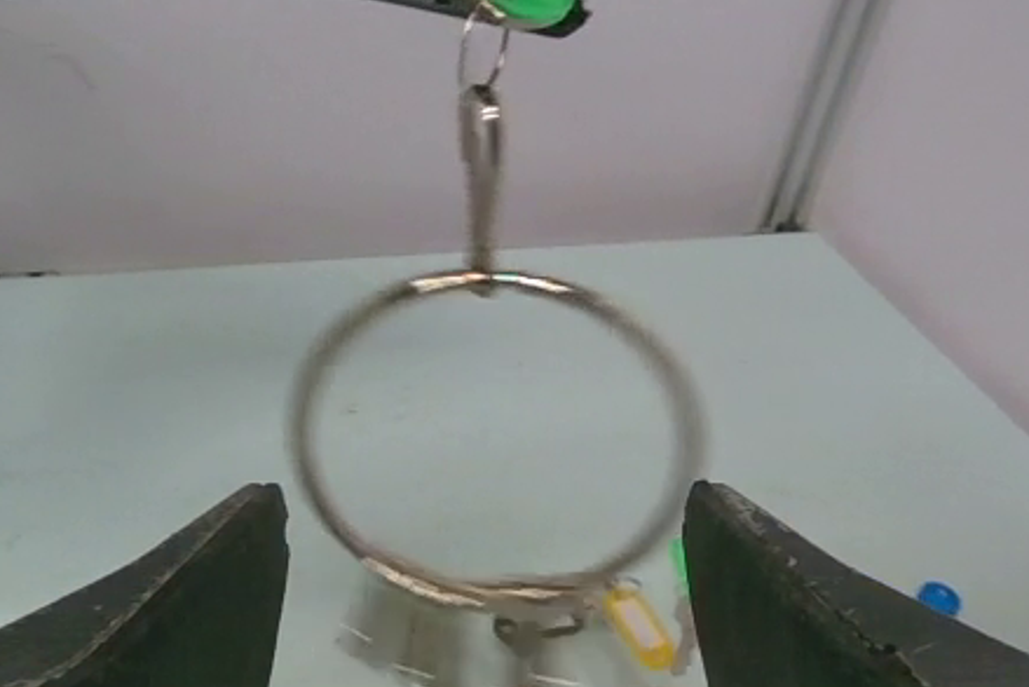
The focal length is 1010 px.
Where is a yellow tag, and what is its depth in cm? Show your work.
Position in the image: (629, 613)
Opposite edges: (612, 591), (670, 668)
Size in the image = √((670 − 612)² + (668 − 591)²) = 96 px
Actual size ≈ 4.9 cm
Distance = focal length × actual size ÷ size in the image = 1010 × 4.9 ÷ 96 = 51.6 cm
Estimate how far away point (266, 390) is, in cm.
63.2
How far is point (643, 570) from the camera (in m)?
0.558
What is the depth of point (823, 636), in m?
0.091
